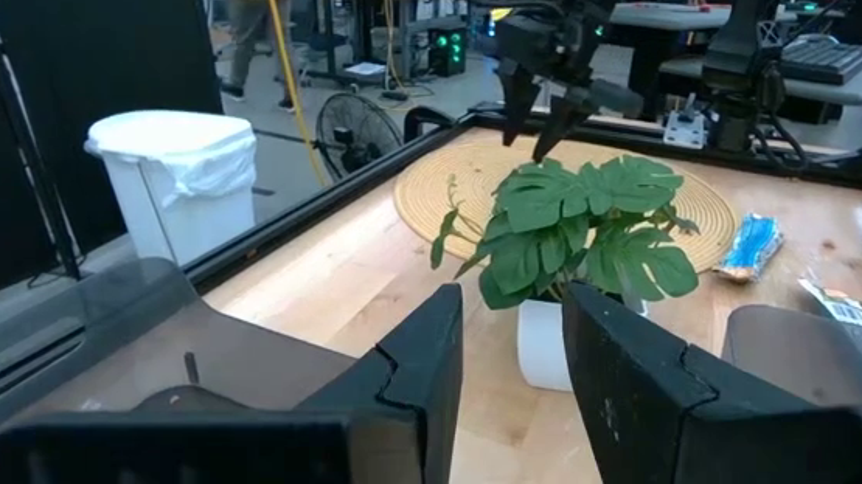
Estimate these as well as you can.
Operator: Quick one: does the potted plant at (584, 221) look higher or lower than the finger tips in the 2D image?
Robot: The potted plant at (584, 221) is higher in the 2D image.
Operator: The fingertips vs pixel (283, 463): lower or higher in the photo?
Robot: The fingertips are higher in the photo.
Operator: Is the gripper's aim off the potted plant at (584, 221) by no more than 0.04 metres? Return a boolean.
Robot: False
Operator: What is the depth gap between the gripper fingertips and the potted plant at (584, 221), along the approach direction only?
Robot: Along the gripper's pointing direction, the potted plant at (584, 221) lies ahead of the fingertips by 11.8 centimetres.
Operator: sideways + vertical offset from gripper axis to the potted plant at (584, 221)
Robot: The alignment correction needed for the potted plant at (584, 221) in the end effector's frame is 4.5 centimetres right and 2.8 centimetres down.
